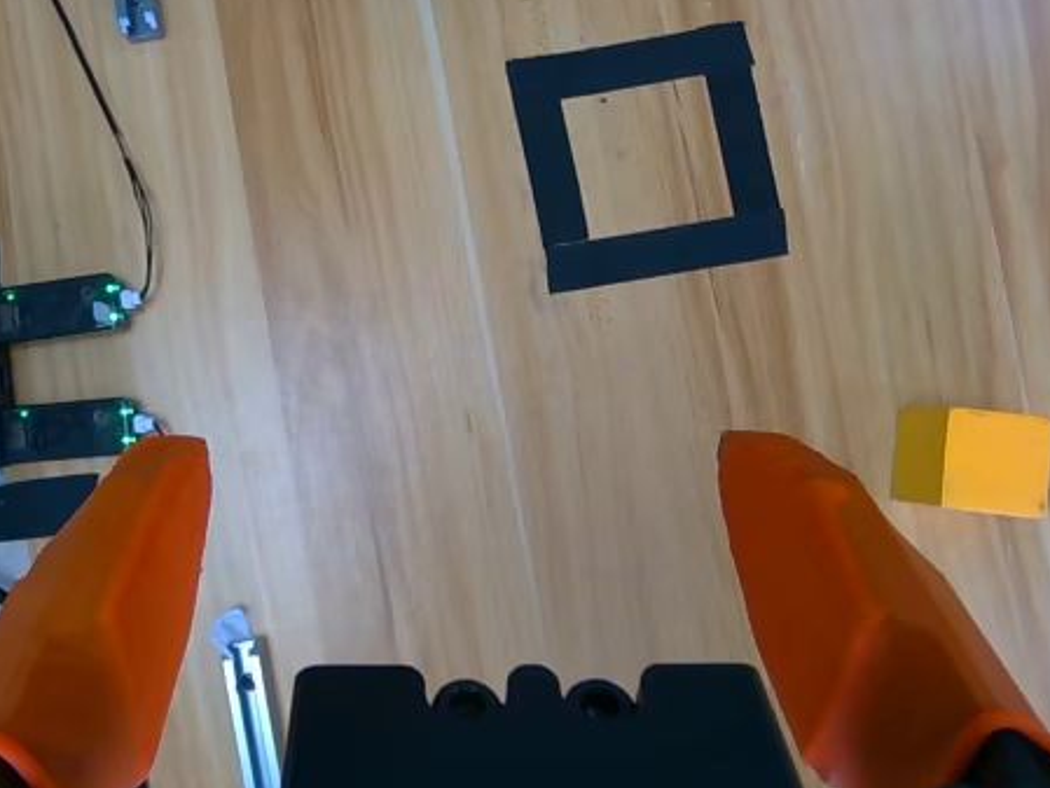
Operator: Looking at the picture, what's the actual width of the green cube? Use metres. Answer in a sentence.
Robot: This photo doesn't show any green cube.
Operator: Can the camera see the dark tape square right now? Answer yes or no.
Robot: Yes
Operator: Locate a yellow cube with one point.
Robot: (973, 461)
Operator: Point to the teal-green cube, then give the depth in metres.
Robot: I'd need a view that shows the teal-green cube, and this one doesn't.
